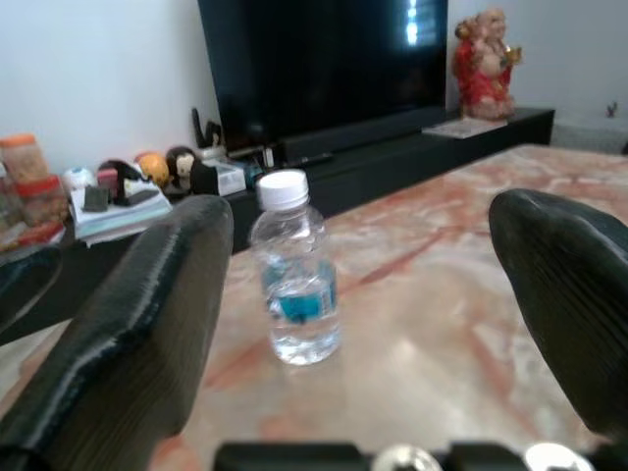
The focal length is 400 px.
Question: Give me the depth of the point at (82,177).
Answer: Roughly 121.4 cm.

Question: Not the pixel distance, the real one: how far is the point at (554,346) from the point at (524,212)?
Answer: 2.8 cm

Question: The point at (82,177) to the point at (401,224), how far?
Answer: Roughly 109.1 cm in a straight line.

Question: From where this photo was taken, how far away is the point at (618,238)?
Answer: 6.6 cm from the camera.

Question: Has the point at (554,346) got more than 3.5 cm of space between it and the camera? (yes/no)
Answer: yes

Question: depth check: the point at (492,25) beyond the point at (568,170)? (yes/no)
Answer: yes

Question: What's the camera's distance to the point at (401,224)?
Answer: It's about 49.4 cm away.

